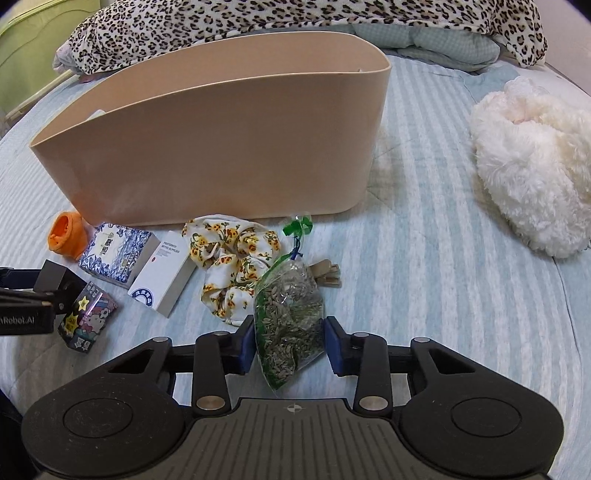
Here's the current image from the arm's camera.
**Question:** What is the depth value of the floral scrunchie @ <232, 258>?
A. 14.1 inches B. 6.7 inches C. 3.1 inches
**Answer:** B

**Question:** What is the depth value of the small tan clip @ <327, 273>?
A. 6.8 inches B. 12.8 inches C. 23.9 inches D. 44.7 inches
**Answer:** A

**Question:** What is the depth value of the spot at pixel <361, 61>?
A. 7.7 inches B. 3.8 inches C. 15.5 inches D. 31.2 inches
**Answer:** A

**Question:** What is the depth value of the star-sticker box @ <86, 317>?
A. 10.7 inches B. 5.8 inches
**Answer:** B

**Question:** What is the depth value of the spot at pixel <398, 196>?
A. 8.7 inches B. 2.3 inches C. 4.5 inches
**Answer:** A

